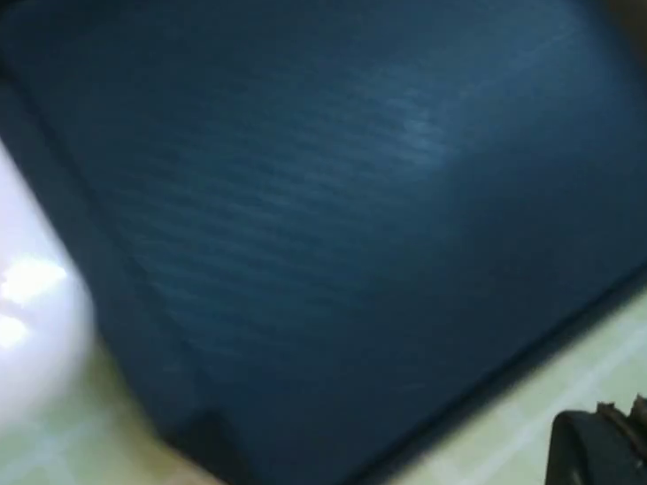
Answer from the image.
farther of the point at [225, 189] and the point at [94, 394]: point at [225, 189]
sensor-to-point at [290, 274] distance (inches): 15.1
the point at [517, 219] depth estimate (inches): 17.8
range offset the point at [555, 292] behind the point at [201, 298] (inches): 2.9
the point at [364, 193] depth estimate (inches): 16.6
